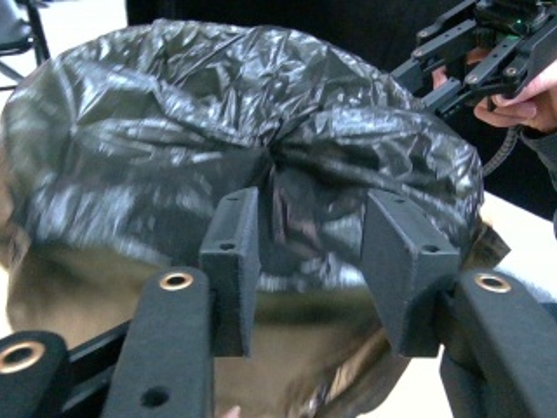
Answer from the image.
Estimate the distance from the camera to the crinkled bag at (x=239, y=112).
0.210m.

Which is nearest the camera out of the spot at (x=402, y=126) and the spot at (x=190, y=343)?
The spot at (x=190, y=343).

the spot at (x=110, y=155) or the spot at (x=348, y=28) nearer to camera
The spot at (x=110, y=155).

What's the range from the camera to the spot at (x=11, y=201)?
0.155m.

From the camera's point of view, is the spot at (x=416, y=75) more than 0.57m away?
No.

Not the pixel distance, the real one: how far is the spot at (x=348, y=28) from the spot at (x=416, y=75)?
1.140m.

